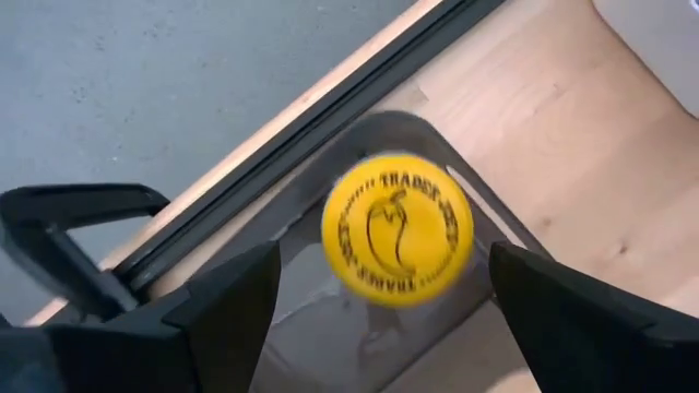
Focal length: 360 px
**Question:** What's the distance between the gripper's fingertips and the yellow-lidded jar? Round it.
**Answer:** 1 centimetre

